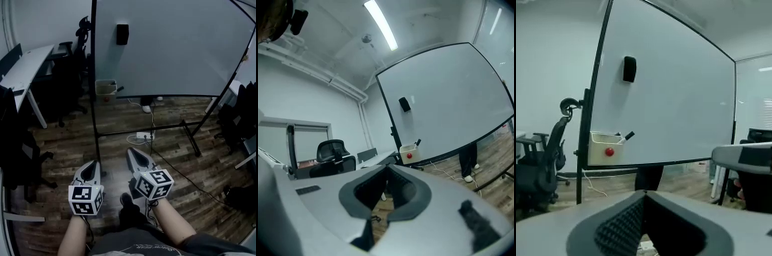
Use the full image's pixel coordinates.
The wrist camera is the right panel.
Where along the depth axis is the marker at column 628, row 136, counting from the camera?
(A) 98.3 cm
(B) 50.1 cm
(B) 50.1 cm
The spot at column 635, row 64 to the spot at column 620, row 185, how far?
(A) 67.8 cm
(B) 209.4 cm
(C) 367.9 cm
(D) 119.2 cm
(B) 209.4 cm
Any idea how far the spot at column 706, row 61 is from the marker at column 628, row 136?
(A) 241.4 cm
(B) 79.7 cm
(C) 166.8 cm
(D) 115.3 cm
(B) 79.7 cm
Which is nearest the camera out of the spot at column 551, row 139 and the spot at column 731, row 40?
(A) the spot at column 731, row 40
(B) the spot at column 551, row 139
(B) the spot at column 551, row 139
